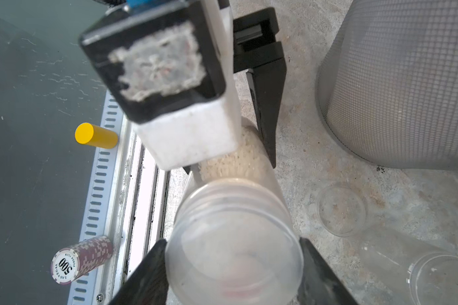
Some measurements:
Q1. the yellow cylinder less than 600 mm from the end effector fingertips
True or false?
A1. True

